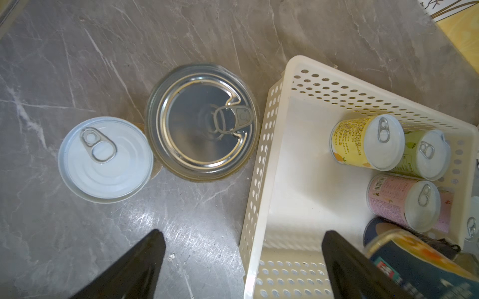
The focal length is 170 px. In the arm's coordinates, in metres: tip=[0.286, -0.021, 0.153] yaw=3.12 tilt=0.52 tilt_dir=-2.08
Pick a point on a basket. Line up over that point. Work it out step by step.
Basket: at (297, 160)
Where the gripper would land: (214, 180)
Gap right in the image ~ 0.135 m
Gap up in the image ~ 0.023 m
Image right, in the arm's axes = (cos(yaw), sin(yaw)) = (cos(3.12), sin(3.12)) = (-1.000, 0.022)
Image up, in the arm's axes = (-sin(yaw), cos(yaw)) = (-0.022, -1.000)
Move = gap right * image right + gap up * image up = 0.135 * (-1.000, 0.022) + 0.023 * (-0.022, -1.000) = (-0.136, -0.020) m
Goal = tip + move = (0.286, -0.021) + (-0.136, -0.020) = (0.150, -0.041) m
Length of the move = sqrt((-0.136)**2 + (-0.020)**2) = 0.137 m
Lined up before the move (within 0.02 m)? 0.137 >= 0.02, so no
